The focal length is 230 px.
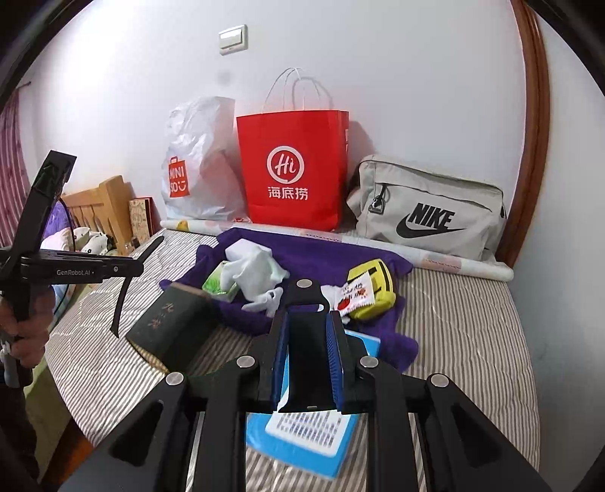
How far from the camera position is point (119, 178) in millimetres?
735

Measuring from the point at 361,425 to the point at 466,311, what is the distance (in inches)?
10.50

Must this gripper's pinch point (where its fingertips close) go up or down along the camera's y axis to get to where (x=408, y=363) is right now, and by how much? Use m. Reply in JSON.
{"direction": "down", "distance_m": 0.093}

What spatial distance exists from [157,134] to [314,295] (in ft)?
2.827

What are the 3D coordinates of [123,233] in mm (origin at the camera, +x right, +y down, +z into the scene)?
(-848, -111, 824)

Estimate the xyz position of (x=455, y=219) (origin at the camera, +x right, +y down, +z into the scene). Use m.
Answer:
(0.292, -0.075, 0.388)

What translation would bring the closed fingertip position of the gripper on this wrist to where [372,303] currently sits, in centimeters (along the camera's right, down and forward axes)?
(8.1, 2.2, 15.7)

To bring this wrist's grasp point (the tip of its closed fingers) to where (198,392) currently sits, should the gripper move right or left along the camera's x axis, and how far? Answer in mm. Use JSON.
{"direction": "left", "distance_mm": 39}

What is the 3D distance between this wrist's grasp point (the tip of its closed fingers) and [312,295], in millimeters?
18

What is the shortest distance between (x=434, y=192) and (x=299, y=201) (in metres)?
0.291

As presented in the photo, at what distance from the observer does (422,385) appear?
2.67 inches

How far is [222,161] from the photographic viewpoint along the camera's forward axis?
50.4cm

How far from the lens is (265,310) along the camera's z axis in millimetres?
320

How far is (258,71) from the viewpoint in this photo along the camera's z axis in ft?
1.489

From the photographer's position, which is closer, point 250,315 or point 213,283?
point 250,315

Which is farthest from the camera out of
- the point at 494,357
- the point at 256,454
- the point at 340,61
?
the point at 340,61

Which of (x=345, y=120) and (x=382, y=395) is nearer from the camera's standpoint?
(x=382, y=395)

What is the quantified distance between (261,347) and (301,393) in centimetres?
3.5

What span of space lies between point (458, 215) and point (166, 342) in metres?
0.525

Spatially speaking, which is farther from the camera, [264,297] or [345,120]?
[345,120]

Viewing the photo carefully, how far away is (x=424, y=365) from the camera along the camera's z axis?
0.860 ft

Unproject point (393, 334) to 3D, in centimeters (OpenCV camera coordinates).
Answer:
(10.1, 9.1, 25.3)

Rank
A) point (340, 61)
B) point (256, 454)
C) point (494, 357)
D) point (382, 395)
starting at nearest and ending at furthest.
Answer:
point (382, 395)
point (256, 454)
point (494, 357)
point (340, 61)

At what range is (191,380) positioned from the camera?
7.0cm

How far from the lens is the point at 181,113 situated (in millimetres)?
428

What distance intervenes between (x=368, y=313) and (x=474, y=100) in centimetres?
55.2

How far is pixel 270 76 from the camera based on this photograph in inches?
18.04
